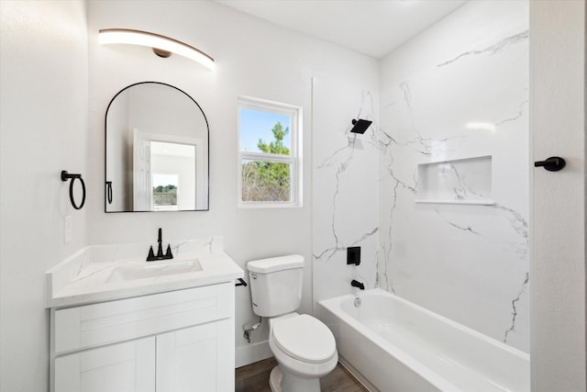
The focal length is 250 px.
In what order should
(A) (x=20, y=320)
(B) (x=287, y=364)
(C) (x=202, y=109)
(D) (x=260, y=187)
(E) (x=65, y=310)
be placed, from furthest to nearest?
(D) (x=260, y=187) > (C) (x=202, y=109) > (B) (x=287, y=364) > (E) (x=65, y=310) > (A) (x=20, y=320)

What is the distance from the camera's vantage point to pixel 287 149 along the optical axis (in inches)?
86.4

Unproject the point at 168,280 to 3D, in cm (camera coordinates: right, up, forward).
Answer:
(-60, -40, 120)

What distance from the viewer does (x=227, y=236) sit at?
1846mm

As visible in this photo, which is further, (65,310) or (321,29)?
(321,29)

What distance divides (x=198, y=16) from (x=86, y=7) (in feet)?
2.08

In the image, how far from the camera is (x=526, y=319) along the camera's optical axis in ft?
4.81

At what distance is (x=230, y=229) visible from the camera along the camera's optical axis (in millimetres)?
1860

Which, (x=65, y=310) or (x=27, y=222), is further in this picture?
(x=65, y=310)

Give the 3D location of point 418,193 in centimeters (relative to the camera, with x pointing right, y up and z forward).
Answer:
(105, 2, 212)

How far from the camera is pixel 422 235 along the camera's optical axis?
82.1 inches

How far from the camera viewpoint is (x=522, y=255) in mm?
1487

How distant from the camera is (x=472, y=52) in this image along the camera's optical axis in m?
1.74

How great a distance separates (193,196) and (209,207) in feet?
0.43

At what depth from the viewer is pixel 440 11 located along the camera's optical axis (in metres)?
1.89

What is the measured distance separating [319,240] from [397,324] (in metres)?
1.02

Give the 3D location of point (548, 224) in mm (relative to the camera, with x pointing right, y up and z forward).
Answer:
(808, -90, 796)

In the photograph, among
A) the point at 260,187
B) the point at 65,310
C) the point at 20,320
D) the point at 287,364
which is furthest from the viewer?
the point at 260,187

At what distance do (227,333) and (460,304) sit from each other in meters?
1.63

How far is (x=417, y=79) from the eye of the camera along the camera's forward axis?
6.95 feet

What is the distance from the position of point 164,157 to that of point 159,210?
354mm

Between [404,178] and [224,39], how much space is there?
1835mm

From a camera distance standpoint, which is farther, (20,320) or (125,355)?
(125,355)
